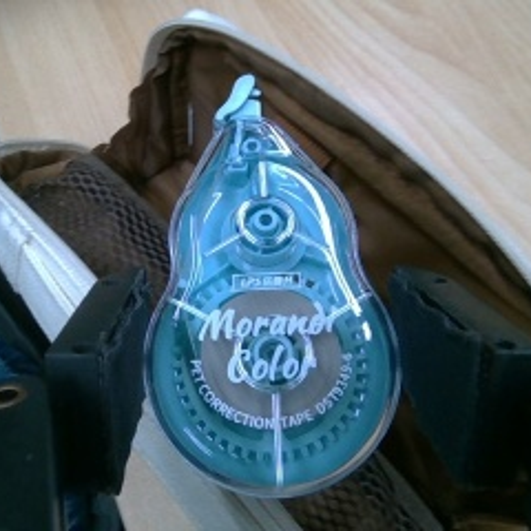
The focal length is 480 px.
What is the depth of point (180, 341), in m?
0.09
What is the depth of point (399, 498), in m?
0.15
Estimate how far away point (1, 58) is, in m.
0.29
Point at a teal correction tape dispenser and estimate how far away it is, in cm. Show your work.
Location: (275, 372)
Endpoints: (199, 163), (316, 487)
Size in the image = √((316 - 199)² + (487 - 163)²) = 344 px
True size ≈ 6.3 cm
Distance = focal length · true size / size in the image = 480 · 6.3 / 344 = 8.8 cm
